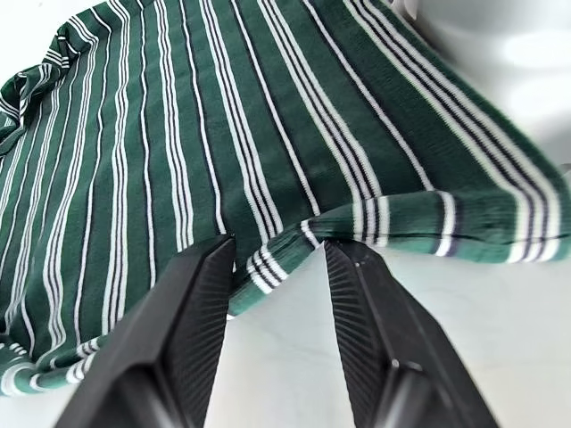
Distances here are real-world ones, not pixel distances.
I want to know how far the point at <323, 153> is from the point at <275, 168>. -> 2.3 cm
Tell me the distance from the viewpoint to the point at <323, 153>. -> 12.0 cm
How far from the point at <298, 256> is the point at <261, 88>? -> 11.3 cm
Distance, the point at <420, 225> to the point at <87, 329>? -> 14.9 cm
